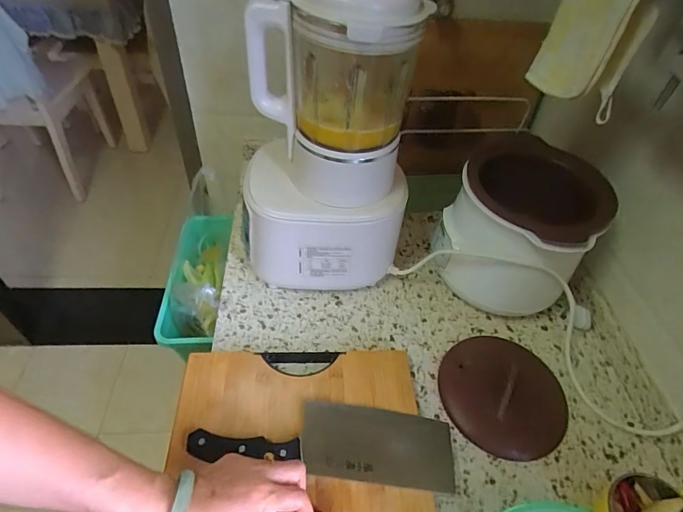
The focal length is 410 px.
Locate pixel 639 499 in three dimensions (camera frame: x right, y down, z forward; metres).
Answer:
(0.329, 0.269, 0.452)

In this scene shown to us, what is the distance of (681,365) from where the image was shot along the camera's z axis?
0.523 metres

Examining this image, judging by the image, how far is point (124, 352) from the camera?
1.387m

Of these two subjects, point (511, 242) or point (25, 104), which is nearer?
point (511, 242)

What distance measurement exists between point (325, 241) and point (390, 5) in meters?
0.283

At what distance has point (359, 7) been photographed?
385 mm

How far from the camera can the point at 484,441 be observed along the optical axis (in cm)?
51.1

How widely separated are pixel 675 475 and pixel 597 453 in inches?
3.54

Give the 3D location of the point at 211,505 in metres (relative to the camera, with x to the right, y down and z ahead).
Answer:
(-0.111, 0.212, 0.348)

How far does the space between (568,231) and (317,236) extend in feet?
1.039

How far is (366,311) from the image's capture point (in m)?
0.636

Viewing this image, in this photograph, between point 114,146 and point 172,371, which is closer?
point 172,371

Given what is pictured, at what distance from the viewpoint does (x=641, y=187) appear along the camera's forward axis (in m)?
0.571

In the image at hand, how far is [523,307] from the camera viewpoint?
60.6cm

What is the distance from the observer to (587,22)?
448 mm

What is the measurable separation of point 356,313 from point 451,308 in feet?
0.506

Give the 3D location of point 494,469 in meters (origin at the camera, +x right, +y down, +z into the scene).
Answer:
(0.185, 0.258, 0.494)

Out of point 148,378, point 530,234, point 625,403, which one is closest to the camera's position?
point 530,234

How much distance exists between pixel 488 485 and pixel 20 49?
1.755 metres

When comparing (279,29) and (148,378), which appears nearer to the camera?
(279,29)

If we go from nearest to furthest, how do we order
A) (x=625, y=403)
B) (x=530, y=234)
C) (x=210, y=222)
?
(x=530, y=234)
(x=625, y=403)
(x=210, y=222)

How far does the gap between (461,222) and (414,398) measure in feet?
0.843

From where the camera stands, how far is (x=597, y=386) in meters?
0.580
